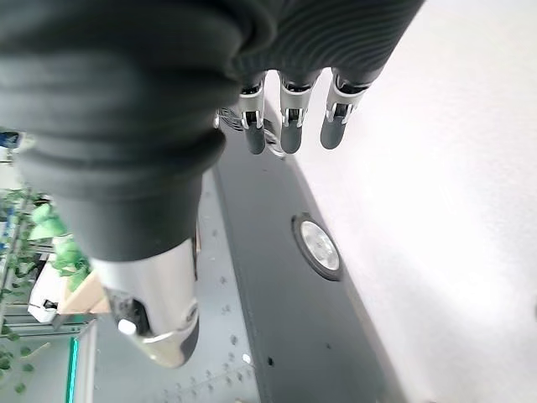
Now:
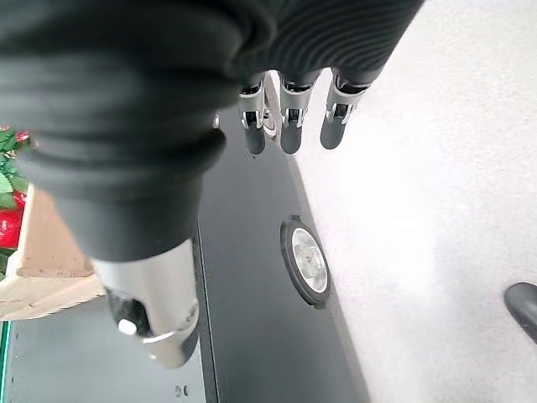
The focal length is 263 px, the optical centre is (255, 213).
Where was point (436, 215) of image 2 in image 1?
[418, 193]
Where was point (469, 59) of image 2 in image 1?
[424, 70]
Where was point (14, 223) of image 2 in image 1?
hidden
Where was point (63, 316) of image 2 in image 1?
hidden
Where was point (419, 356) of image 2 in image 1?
[423, 311]
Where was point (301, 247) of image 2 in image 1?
[311, 235]
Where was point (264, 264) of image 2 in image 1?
[278, 242]
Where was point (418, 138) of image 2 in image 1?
[394, 137]
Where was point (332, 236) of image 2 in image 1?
[339, 227]
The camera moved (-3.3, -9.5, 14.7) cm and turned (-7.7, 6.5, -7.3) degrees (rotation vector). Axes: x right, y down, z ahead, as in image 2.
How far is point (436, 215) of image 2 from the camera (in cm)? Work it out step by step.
In image 1: (418, 193)
Lens distortion: small
Without the rotation = (418, 193) rotated by (7.7, -6.5, 7.3) degrees = (384, 178)
Shift in x = 384 - 436 = -52 px
Pixels from centre = 384 - 255 = 129 px
Depth = (focal length · move right - pixels from centre · move ahead) / shift = (263 · (-3.3) - 129 · 14.7) / (-52) = (-867.9 - 1896.3) / (-52) = -2764.2 / (-52) = 53.2 cm
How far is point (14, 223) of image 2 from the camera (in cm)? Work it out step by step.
In image 1: hidden, so can't triangulate
Depth ≈ 36.4 cm
